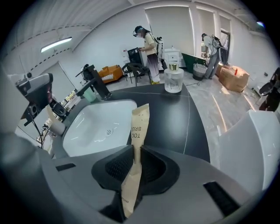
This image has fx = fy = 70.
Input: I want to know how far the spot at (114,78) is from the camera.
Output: 2460 millimetres.
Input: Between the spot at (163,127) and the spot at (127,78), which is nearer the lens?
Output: The spot at (163,127).
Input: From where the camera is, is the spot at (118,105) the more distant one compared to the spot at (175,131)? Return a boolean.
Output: True
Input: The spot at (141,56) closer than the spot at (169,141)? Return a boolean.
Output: False
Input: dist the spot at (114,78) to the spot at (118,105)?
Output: 2755 millimetres.
